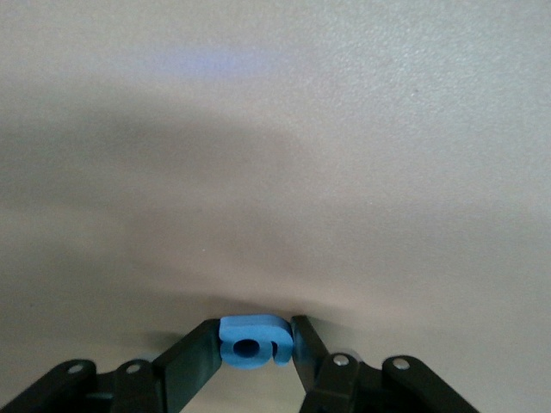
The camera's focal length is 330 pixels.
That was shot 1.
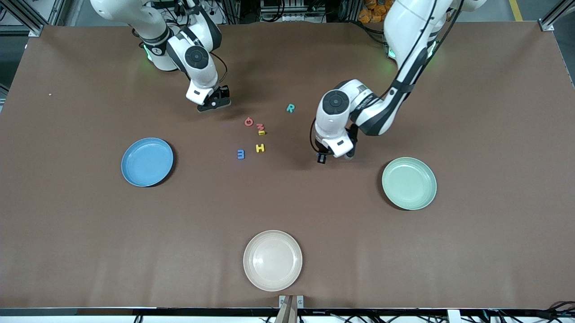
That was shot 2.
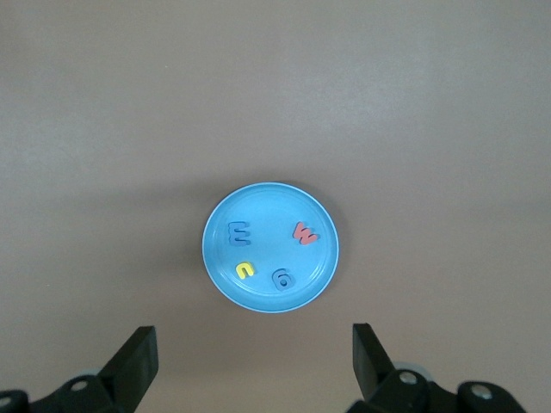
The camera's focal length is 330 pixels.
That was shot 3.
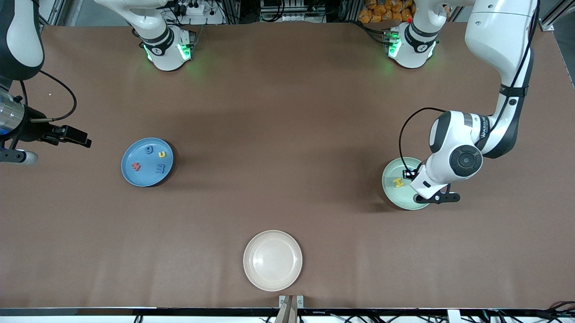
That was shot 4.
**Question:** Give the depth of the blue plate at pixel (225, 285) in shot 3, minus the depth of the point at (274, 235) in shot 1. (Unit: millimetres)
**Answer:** 363

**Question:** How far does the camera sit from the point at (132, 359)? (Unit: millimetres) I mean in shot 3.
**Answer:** 123

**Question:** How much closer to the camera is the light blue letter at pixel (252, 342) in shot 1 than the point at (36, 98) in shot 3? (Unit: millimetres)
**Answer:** 332

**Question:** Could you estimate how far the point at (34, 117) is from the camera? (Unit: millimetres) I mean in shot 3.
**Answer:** 483

